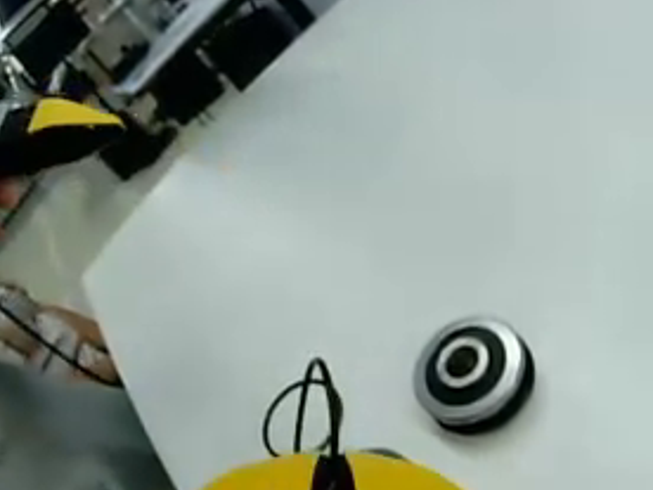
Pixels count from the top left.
Looking at the surface at [72, 72] and the surface at [569, 100], the one further back is the surface at [72, 72].
Comparing how far the surface at [105, 60] and the surface at [306, 282] are from the camera, the farther is the surface at [105, 60].
The surface at [325, 233] is farther from the camera than the surface at [412, 479] by 22 cm.
From the viewpoint of this photo, the surface at [410, 100] is 35 cm away.
The surface at [410, 100] and the surface at [325, 233] sit about 12 cm from each other.
